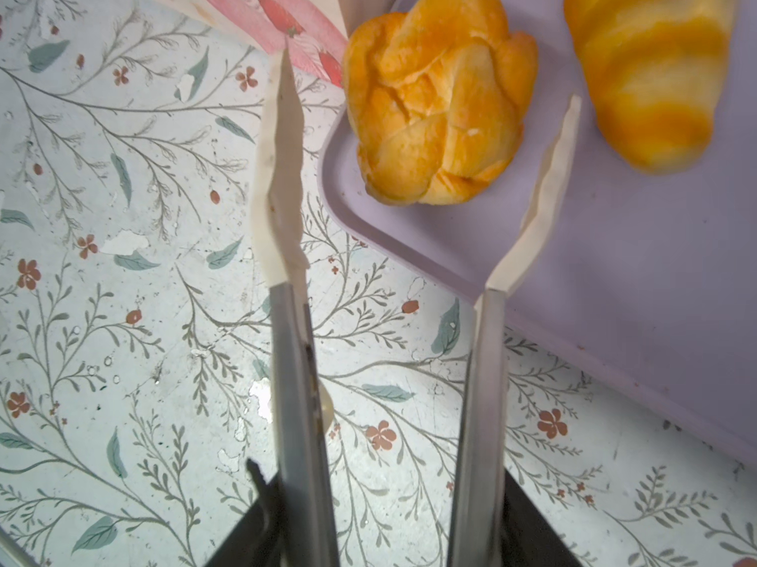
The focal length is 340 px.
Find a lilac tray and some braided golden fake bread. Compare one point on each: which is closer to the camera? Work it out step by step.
Lilac tray: pixel (699, 286), depth ≈ 16.1 cm
Braided golden fake bread: pixel (439, 71), depth ≈ 13.4 cm
Compare the depths: 13.4 < 16.1
Closer: braided golden fake bread
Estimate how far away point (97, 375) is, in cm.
20.7
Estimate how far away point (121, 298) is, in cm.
20.7
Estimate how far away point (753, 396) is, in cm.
15.6
